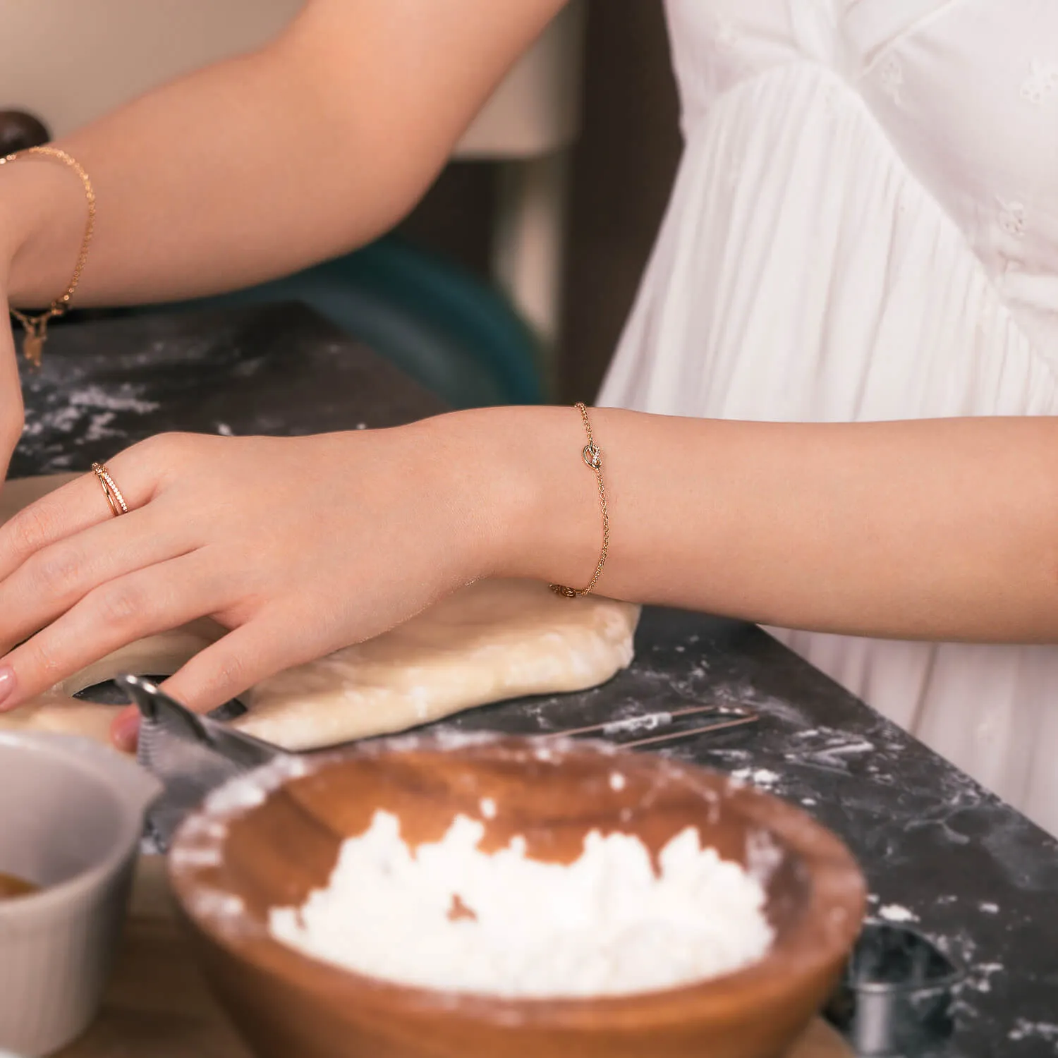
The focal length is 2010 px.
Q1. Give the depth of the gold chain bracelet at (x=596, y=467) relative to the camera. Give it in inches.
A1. 24.0

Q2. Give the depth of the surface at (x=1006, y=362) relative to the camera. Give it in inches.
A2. 27.1

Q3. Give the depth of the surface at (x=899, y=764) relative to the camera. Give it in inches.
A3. 22.0

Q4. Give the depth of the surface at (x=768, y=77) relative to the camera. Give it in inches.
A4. 30.6

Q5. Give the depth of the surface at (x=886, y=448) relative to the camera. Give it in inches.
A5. 24.2

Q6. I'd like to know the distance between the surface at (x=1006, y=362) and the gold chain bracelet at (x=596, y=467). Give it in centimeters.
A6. 16.8

